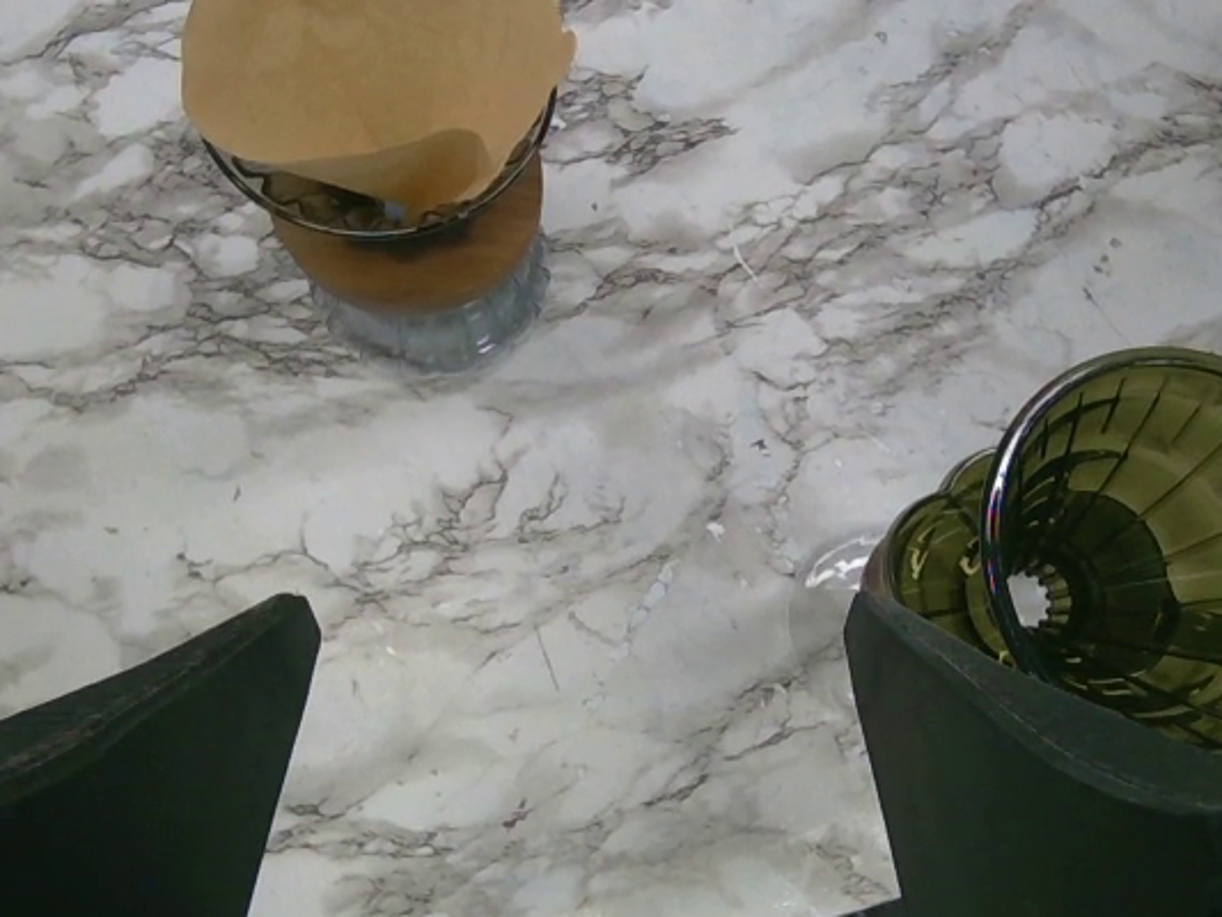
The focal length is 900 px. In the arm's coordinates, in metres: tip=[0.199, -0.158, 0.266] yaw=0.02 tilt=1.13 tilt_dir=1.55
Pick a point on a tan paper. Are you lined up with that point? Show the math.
Tan paper: pixel (377, 67)
Where the gripper would land, going straight down: (558, 690)
Offset right in the image ≈ -0.065 m
Offset up in the image ≈ 0.192 m
Image right, in the arm's axes = (cos(yaw), sin(yaw)) = (cos(0.02), sin(0.02)) = (1.000, 0.020)
Image up, in the arm's axes = (-sin(yaw), cos(yaw)) = (-0.020, 1.000)
Move = offset right × image right + offset up × image up = -0.065 × (1.000, 0.020) + 0.192 × (-0.020, 1.000) = (-0.069, 0.191) m
New position = tip + move = (0.199, -0.158) + (-0.069, 0.191) = (0.130, 0.033) m
Length of the move = √((-0.069)² + 0.191²) = 0.203 m
Lined up (within 0.02 m)? 0.203 ≥ 0.02, so no
